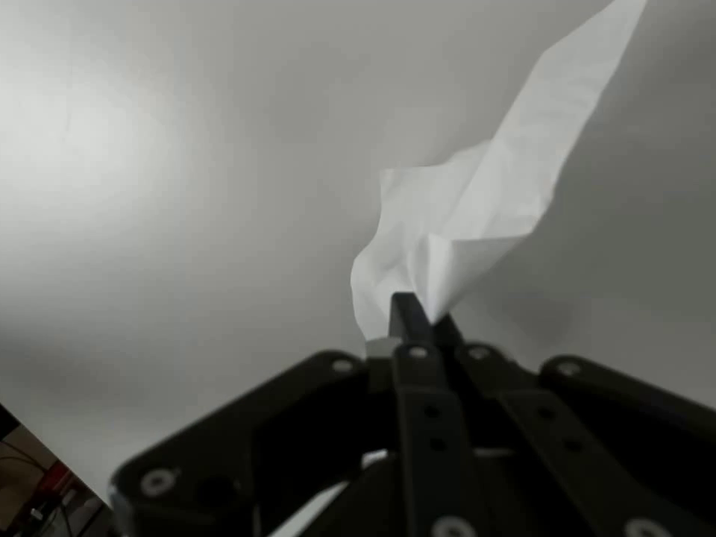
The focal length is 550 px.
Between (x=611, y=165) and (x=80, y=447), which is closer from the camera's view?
(x=611, y=165)

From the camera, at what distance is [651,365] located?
366 millimetres

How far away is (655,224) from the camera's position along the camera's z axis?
1.090 feet

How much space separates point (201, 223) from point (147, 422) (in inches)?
7.91

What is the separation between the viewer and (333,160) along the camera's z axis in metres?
0.350

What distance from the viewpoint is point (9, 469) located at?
1612mm

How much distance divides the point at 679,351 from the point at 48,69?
1.481 ft

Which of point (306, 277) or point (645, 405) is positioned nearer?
point (645, 405)

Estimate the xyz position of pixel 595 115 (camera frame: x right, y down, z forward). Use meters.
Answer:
(0.131, -0.085, 0.315)

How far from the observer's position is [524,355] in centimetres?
37.8

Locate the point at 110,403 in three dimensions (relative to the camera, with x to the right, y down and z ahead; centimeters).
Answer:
(-21.8, 11.9, 46.7)

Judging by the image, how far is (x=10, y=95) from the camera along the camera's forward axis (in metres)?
0.370

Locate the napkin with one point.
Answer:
(488,197)

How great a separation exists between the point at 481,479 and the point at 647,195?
0.292m

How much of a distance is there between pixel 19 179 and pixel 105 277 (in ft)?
0.314

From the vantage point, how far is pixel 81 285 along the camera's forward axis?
422 millimetres

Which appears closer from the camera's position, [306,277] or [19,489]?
[306,277]

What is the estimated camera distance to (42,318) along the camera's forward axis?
1.452 feet
